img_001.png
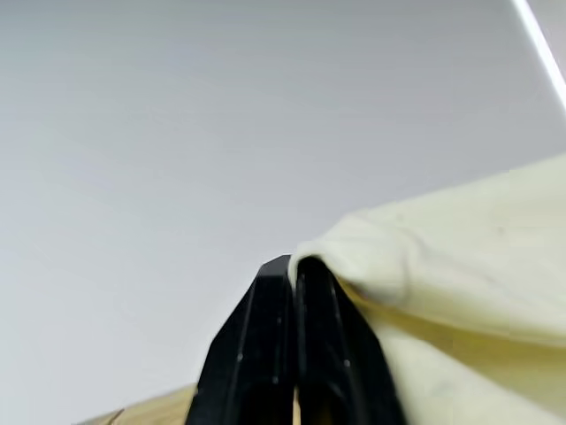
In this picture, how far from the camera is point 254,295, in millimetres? around 67 mm
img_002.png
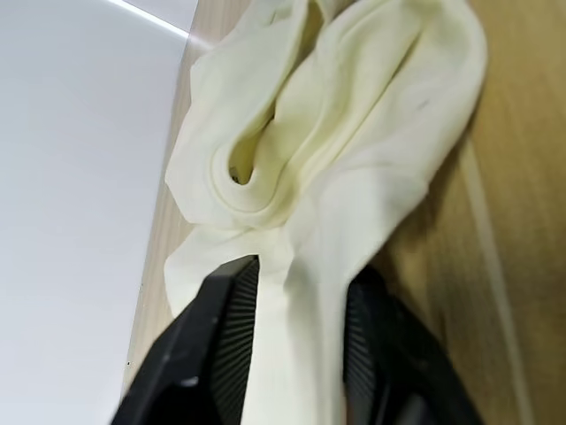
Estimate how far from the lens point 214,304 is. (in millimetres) around 65 mm
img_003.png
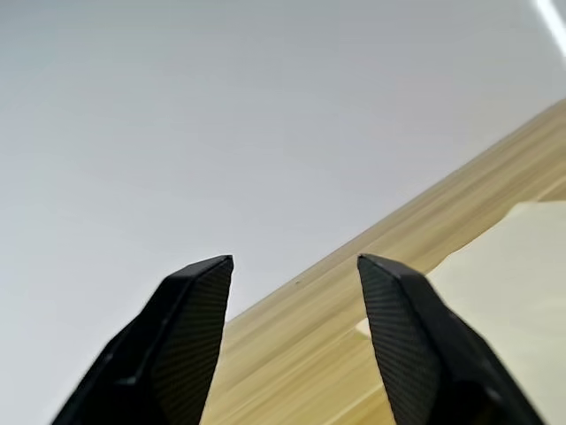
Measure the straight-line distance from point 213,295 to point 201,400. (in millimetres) around 27 mm
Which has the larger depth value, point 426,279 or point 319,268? point 319,268
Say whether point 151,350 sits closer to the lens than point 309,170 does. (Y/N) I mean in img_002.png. Y
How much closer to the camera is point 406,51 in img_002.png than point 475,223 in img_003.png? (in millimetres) 309 mm
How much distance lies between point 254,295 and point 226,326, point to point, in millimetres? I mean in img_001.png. around 10 mm
